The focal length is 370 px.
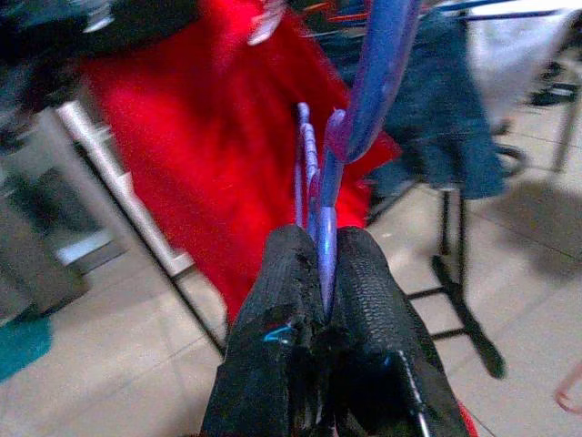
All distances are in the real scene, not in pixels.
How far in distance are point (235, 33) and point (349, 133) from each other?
126 millimetres

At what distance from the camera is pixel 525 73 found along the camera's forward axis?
0.594 meters

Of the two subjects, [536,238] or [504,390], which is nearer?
[504,390]

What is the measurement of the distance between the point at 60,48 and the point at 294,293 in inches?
5.32

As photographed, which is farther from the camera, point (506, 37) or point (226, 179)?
point (506, 37)

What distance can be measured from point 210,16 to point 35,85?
0.255ft

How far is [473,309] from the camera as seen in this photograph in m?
0.908

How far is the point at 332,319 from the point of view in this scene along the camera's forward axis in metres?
0.067

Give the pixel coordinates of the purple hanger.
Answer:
(369, 82)

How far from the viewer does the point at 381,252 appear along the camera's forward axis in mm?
81

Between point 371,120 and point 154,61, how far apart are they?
0.138 metres

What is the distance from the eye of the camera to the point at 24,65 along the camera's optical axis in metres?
0.139

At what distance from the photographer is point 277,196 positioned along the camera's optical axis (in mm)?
205

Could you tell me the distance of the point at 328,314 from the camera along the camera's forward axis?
0.069 meters

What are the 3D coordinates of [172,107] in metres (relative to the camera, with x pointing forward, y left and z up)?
(0.175, 0.057, 0.051)

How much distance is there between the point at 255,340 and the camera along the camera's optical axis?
0.195 ft

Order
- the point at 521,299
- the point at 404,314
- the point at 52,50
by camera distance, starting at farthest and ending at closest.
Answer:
the point at 521,299, the point at 52,50, the point at 404,314

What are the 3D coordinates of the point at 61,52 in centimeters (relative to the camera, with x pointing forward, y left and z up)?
(13.7, 8.6, 6.1)
